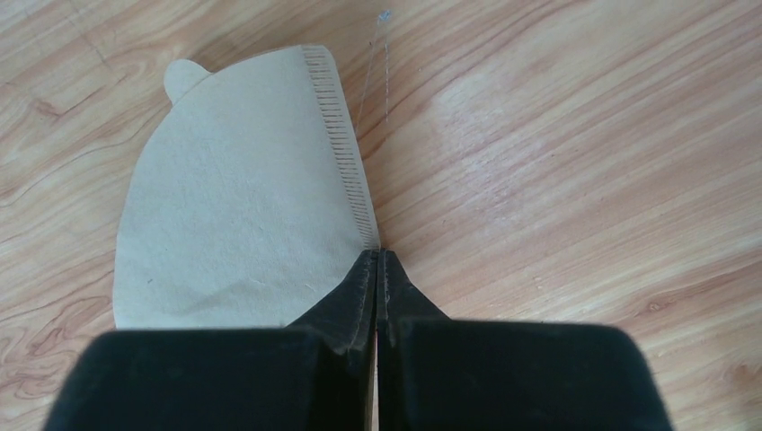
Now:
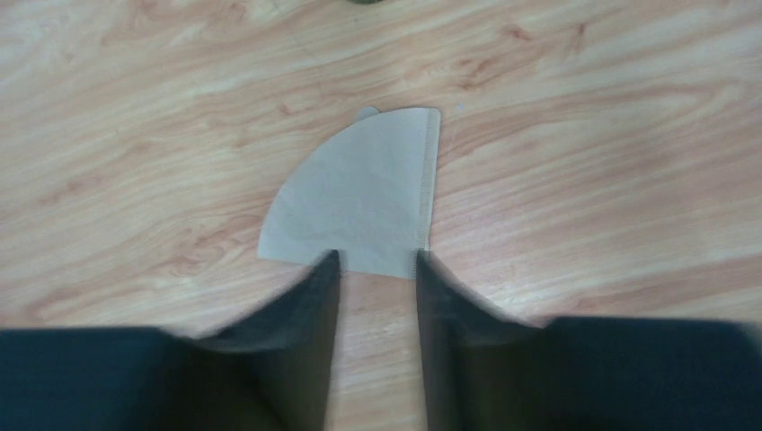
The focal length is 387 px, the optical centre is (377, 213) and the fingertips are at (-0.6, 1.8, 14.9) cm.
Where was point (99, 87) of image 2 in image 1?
out of view
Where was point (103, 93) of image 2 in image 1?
out of view
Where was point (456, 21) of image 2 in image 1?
out of view
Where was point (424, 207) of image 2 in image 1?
[363, 222]
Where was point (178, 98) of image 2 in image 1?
out of view
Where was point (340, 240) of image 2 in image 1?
[245, 297]
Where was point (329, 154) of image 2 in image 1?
[163, 172]
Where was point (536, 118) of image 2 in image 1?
[543, 5]
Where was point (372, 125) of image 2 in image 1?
[206, 102]
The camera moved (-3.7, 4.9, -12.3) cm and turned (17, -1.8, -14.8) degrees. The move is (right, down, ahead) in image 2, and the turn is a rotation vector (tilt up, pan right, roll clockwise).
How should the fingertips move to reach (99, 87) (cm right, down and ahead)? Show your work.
Match in image 1: out of view, so can't triangulate
Estimated depth ≈ 28.1 cm
Right of the camera ≈ -20.5 cm
Down from the camera ≈ -9.3 cm
From the fingertips = (right, down, depth) − fingertips = (-20.5, -9.3, 28.1) − (-0.6, 1.8, 14.9) = (-19.9, -11.1, 13.2) cm
Would closing now pinch that exact spot? no
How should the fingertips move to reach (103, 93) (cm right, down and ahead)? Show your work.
Match in image 1: out of view, so can't triangulate
Estimated depth ≈ 28.1 cm
Right of the camera ≈ -20.1 cm
Down from the camera ≈ -8.8 cm
From the fingertips = (right, down, depth) − fingertips = (-20.1, -8.8, 28.1) − (-0.6, 1.8, 14.9) = (-19.5, -10.6, 13.2) cm
Would closing now pinch that exact spot? no
